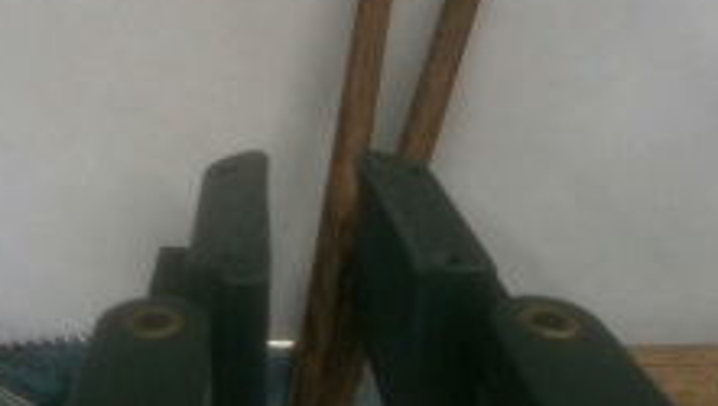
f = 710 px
Depth comparison between point 615,329 and point 251,274: which is farther? Reply in plain English. Between point 615,329 and point 251,274, the object deeper in the scene is point 615,329.
Find the distance between point 180,8 and the camera. A rough figure will do. Reply in plain English. From the viewpoint of this photo, point 180,8 is 136 mm away.
What is the distance between point 384,219 and point 112,73, measured point to point? A rough figure will do. Reply in plain English. The segment joining point 384,219 and point 112,73 has a length of 72 mm.
